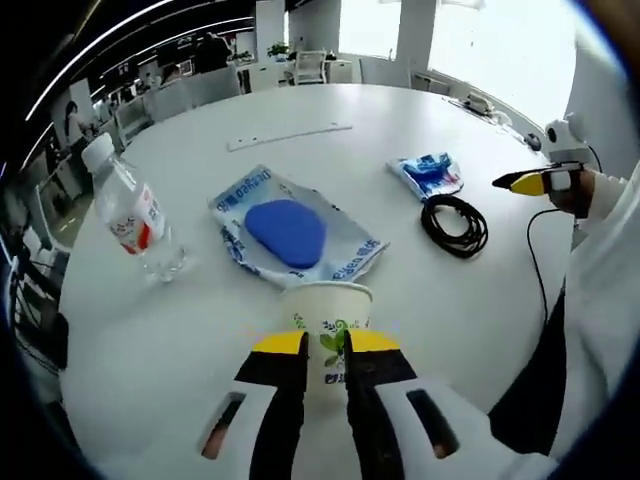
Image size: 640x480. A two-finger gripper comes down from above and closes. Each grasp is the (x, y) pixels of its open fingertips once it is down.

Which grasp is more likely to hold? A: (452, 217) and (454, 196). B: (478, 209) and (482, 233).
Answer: A

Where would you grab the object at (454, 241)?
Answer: [[451, 232], [472, 264]]

